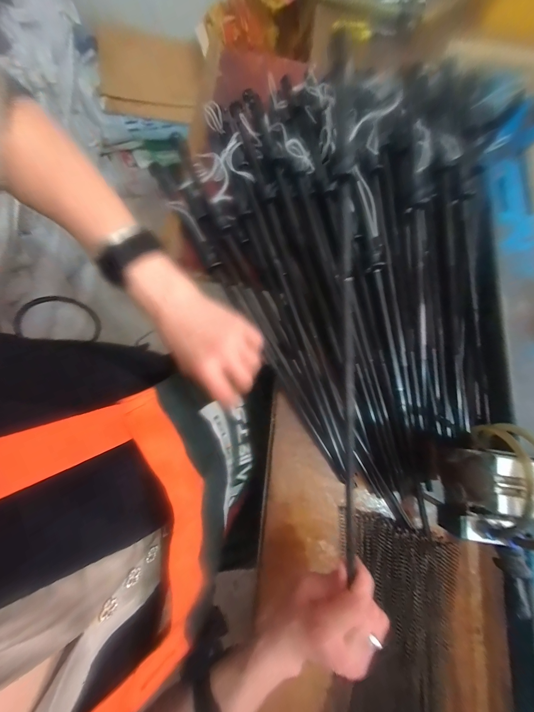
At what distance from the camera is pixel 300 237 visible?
395 millimetres

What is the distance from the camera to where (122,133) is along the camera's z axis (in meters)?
1.079

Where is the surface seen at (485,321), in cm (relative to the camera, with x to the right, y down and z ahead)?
(31.6, -5.0, 37.9)

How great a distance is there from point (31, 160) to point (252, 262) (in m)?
0.262

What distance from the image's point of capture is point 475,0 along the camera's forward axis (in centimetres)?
66.2

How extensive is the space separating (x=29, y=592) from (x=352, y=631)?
25.4cm

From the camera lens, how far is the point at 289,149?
0.391 meters

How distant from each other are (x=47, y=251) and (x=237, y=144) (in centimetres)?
84.6

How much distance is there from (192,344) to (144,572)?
17.4 cm

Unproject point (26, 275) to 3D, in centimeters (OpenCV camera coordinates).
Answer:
(-74.5, -24.9, 81.0)

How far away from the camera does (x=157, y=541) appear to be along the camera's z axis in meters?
0.190

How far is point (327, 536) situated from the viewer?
369 millimetres

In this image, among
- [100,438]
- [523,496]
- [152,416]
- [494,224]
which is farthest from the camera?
[494,224]

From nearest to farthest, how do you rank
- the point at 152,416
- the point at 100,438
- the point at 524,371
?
the point at 100,438
the point at 152,416
the point at 524,371

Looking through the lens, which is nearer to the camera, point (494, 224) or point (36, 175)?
point (36, 175)

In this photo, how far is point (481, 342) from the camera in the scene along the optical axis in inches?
14.85

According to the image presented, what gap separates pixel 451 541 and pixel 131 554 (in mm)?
409

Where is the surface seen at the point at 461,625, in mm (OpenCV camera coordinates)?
(255, 353, 343)

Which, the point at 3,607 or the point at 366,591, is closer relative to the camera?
the point at 3,607

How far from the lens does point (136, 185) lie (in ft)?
4.242

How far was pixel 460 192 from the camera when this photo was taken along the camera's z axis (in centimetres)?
38.8

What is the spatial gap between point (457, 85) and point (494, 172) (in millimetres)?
144

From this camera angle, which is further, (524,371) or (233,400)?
(524,371)
